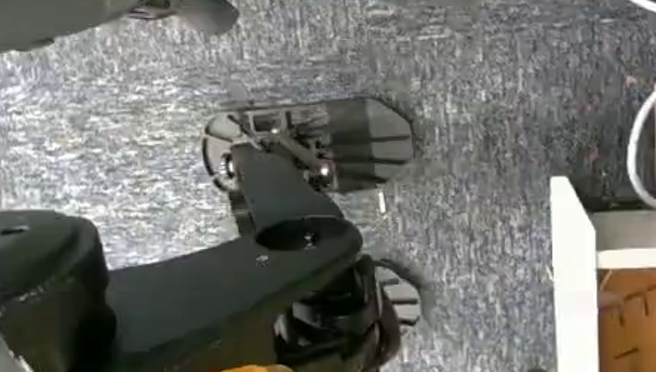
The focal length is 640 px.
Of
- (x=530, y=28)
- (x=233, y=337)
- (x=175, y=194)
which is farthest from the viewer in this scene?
(x=175, y=194)

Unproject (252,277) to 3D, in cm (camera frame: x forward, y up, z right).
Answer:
(27.0, -3.8, -3.2)

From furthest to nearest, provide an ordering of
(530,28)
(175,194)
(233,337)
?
(175,194) → (530,28) → (233,337)

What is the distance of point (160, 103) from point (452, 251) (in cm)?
36.6

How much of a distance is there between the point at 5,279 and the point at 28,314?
0.015 m

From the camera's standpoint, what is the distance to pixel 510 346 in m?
0.716

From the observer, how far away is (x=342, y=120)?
0.663m

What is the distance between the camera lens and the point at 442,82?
637 millimetres

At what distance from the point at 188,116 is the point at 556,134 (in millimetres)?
394

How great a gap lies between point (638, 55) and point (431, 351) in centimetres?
38.7

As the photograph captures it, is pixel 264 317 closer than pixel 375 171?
Yes

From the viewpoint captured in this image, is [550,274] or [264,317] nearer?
[264,317]

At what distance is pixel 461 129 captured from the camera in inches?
25.50

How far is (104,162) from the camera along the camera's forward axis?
764 mm

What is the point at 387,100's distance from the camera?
2.150ft

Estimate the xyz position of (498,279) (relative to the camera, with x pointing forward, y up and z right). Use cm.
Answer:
(69.3, -10.0, 18.3)

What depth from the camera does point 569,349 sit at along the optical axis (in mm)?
643

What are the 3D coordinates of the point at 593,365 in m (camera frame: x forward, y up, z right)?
(0.552, -0.152, 0.226)

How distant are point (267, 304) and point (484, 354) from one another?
0.538 metres

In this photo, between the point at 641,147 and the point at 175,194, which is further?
the point at 175,194

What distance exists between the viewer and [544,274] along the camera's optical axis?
2.232 feet

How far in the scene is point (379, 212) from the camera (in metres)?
0.699

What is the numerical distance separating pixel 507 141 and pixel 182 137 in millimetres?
358
